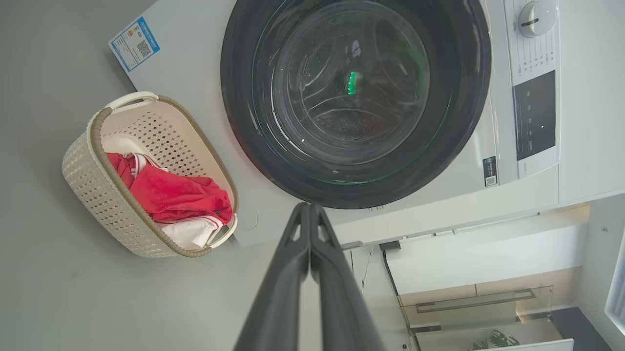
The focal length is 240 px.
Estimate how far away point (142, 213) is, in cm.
32.8
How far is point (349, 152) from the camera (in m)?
0.49
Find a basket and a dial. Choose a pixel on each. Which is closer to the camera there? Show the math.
Basket: at (153, 121), depth ≈ 46.5 cm
Dial: at (539, 12), depth ≈ 31.2 cm
Depths: 31.2 < 46.5
Closer to the camera: dial
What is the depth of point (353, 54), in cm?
44.6
